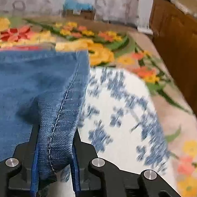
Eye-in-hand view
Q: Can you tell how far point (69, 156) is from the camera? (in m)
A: 0.092 m.
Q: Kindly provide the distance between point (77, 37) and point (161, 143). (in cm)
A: 90.1 cm.
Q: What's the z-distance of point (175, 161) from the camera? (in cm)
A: 48.5 cm.
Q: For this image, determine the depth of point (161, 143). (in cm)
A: 23.1 cm.
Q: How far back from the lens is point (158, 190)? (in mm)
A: 66 mm.
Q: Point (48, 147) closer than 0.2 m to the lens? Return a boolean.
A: True
